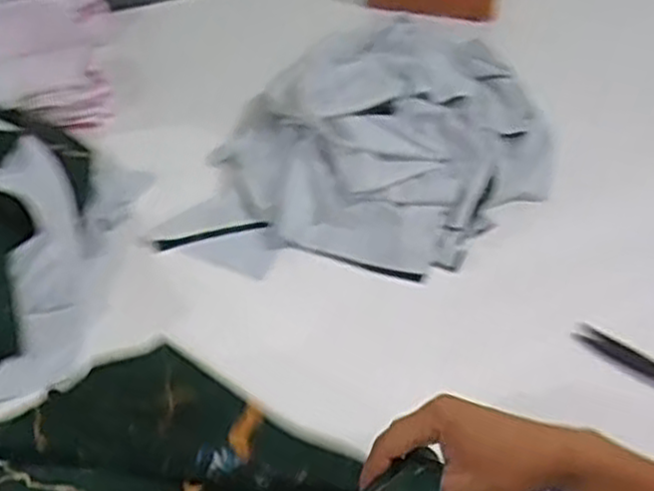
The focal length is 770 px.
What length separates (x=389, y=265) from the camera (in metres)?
0.83

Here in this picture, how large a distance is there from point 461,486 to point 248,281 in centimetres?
38.2

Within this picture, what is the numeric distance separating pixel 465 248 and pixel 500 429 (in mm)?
372

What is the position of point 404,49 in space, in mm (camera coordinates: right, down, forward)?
(106, -267, 1049)

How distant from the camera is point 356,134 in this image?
86.6 cm

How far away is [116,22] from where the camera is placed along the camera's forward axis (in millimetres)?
1190

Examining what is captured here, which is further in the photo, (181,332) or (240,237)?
(240,237)

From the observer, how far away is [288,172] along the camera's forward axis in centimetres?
87.8

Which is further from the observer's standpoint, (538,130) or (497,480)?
(538,130)

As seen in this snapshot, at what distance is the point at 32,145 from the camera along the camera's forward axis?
0.84m

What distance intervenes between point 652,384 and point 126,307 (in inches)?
20.81

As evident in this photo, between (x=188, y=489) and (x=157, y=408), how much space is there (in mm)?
96

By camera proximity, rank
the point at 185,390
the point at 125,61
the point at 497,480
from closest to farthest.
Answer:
the point at 497,480 → the point at 185,390 → the point at 125,61

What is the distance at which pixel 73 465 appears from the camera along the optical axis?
2.111ft

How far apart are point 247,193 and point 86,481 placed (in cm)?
37.9

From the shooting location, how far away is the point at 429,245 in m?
0.85

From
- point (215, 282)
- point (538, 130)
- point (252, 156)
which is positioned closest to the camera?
point (215, 282)

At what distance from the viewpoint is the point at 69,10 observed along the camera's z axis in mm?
1164

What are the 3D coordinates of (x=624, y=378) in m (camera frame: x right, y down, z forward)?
(0.292, 0.131, 0.743)

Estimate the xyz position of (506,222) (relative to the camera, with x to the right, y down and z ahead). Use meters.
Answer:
(0.213, -0.028, 0.902)

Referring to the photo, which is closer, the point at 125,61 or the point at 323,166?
the point at 323,166

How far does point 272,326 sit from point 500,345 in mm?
235

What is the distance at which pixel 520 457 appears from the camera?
485 millimetres
